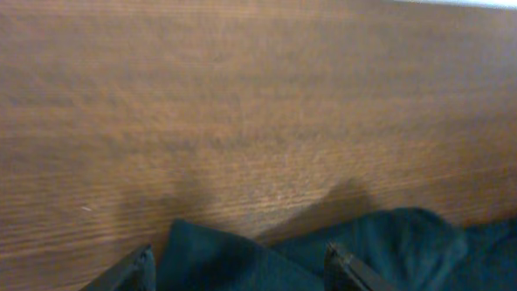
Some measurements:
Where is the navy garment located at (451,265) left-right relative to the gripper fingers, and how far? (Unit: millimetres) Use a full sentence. The off-center distance of the navy garment located at (451,265) from the gripper centerline is 115 millimetres to the right.
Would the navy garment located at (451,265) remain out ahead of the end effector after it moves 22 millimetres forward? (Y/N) Y.
